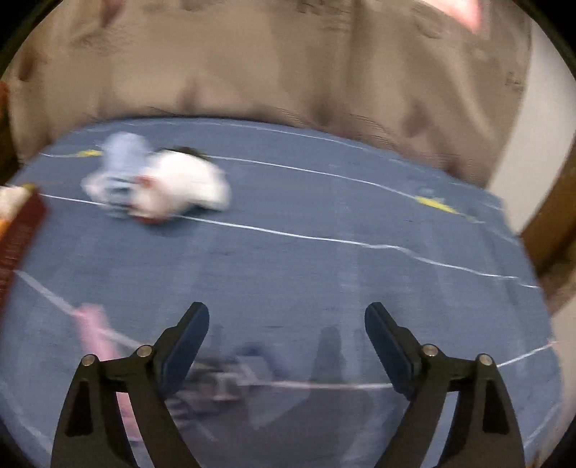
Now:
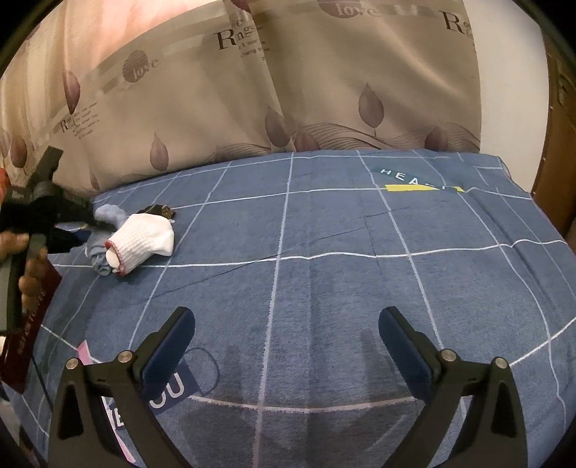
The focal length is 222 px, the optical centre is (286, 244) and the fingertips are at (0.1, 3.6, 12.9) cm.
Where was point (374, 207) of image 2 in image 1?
[402, 211]
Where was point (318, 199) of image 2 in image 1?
[353, 188]
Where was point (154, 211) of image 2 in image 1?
[193, 154]
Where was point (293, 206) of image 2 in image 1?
[331, 188]
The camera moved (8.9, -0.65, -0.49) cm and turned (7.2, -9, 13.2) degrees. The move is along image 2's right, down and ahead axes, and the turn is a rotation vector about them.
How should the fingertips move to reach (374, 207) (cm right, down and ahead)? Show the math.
Match in image 1: (402, 211)
Lens distortion: too large to triangulate
Depth ≈ 24.3 cm
Right of the camera ≈ 10.3 cm
Down from the camera ≈ -4.3 cm
Offset = (right, down, depth) − fingertips = (10.3, -4.3, 24.3) − (0.1, 3.6, 12.9) = (10.2, -7.9, 11.4) cm
Between the fingers? no
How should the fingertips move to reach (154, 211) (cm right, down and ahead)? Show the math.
Match in image 1: (193, 154)
Lens distortion: too large to triangulate
Depth ≈ 28.4 cm
Right of the camera ≈ -19.5 cm
Down from the camera ≈ -4.9 cm
Offset = (right, down, depth) − fingertips = (-19.5, -4.9, 28.4) − (0.1, 3.6, 12.9) = (-19.6, -8.5, 15.5) cm
Between the fingers? no
